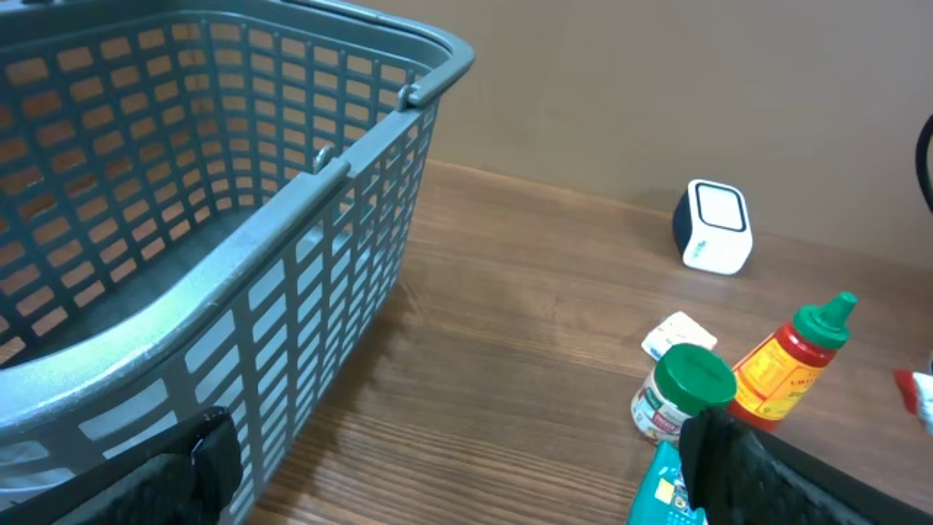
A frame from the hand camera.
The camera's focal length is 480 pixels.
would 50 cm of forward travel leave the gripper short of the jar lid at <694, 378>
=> nope
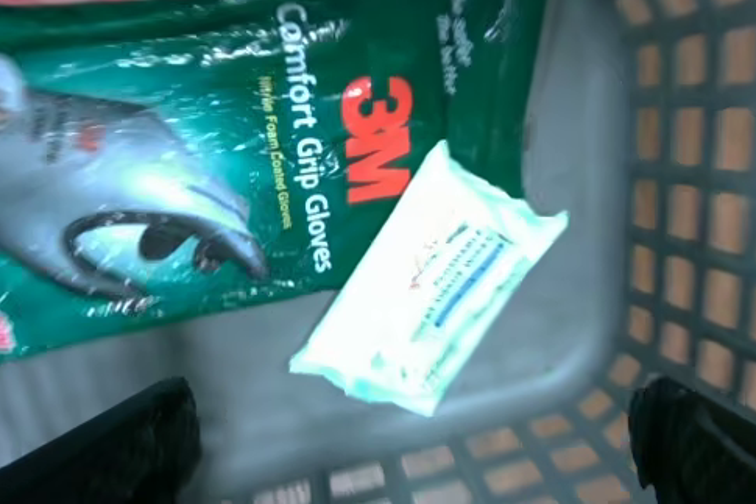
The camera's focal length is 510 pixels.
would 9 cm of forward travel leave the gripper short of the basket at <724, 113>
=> yep
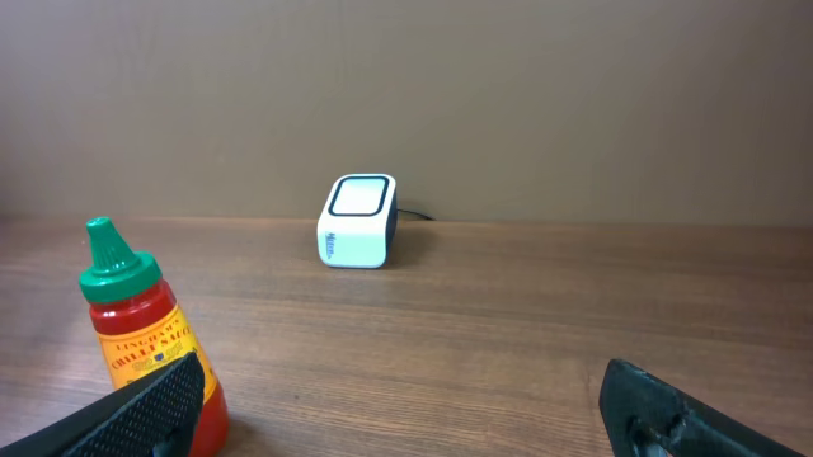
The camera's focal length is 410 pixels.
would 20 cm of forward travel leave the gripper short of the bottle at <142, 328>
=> nope
